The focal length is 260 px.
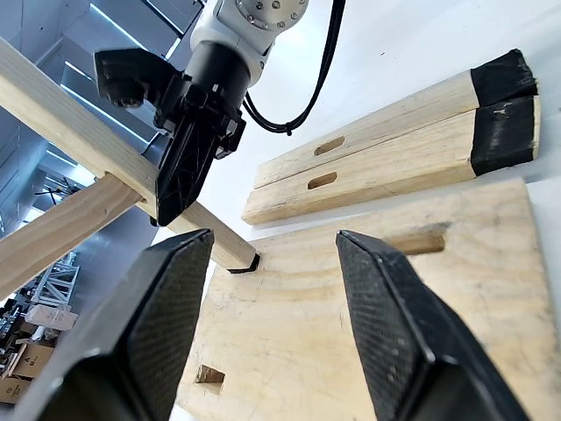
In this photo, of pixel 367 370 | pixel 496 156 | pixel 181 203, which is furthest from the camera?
pixel 181 203

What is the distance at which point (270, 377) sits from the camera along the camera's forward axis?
0.546 ft

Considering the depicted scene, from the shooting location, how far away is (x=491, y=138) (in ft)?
0.486

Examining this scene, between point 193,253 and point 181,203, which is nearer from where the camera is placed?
point 193,253

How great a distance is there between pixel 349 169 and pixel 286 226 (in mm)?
91

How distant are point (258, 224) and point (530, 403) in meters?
0.258

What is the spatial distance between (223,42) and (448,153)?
0.178 meters

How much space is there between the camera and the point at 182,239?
0.261 feet

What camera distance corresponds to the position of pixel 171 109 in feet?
0.620

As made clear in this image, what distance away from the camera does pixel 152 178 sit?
0.660 feet

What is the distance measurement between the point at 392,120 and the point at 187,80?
0.156 m

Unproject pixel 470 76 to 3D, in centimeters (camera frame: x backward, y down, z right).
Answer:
(-17.7, -9.8, 12.7)

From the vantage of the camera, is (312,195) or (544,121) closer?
(544,121)

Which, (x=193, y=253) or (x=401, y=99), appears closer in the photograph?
(x=193, y=253)

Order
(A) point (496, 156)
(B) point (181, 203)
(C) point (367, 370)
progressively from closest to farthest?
(C) point (367, 370)
(A) point (496, 156)
(B) point (181, 203)

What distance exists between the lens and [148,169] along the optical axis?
20.2 centimetres

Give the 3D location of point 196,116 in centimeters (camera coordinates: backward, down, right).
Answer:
(-19.1, -7.8, -6.0)

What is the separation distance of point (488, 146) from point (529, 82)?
4.6 cm

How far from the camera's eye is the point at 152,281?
0.061 m

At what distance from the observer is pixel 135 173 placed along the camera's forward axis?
0.196 m

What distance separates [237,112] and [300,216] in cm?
10.6

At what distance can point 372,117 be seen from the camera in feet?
0.726

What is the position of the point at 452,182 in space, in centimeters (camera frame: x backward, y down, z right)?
(-16.2, -2.5, 10.5)
